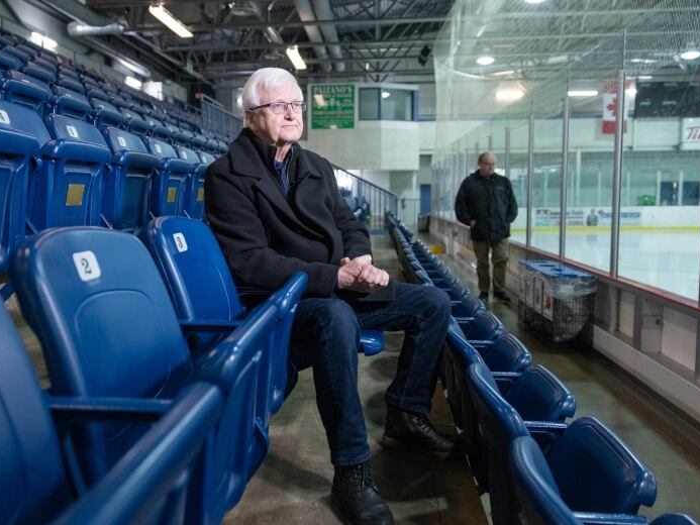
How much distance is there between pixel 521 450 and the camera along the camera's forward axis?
0.77 meters

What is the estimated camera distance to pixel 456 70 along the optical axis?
7.98 metres

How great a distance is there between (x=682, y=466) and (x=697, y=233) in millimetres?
1610

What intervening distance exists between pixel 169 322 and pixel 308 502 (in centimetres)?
69

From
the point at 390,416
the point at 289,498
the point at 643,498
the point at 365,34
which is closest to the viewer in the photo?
the point at 643,498

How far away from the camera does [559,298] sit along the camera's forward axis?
3.66m

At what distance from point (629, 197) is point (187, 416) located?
6232mm

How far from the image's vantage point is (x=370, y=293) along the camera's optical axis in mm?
1715

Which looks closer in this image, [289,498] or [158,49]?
[289,498]

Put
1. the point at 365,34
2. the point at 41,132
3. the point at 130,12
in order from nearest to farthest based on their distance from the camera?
the point at 41,132, the point at 130,12, the point at 365,34

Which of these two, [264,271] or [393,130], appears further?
[393,130]

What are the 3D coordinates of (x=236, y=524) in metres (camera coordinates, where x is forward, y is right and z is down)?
(1.37, -0.27, 0.63)

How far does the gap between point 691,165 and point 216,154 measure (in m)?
5.58

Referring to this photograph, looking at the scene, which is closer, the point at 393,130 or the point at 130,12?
the point at 130,12

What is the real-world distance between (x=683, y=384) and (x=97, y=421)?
264 centimetres

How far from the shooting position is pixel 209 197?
1.66 m

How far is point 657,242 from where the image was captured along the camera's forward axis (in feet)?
18.7

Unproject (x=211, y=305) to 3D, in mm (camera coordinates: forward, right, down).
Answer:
(1468, -354, 110)

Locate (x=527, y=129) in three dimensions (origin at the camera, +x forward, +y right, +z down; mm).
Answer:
(5677, 1739, -1300)

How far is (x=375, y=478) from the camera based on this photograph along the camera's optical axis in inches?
63.3

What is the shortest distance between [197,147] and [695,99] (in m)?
5.17

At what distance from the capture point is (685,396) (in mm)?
2578

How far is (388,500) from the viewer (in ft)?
4.92
